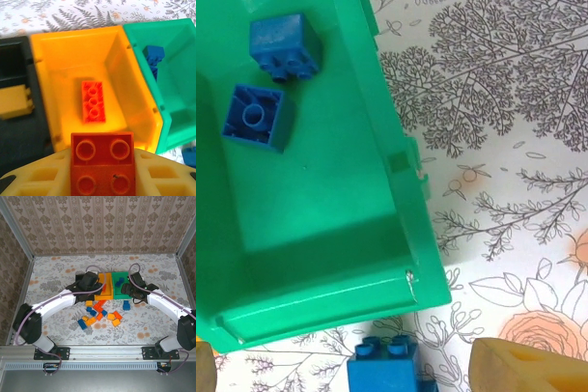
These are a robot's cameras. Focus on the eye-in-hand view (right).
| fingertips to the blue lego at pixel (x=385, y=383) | 9.0cm |
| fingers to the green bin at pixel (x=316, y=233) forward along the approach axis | 12.2cm |
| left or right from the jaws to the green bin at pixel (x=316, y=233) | left |
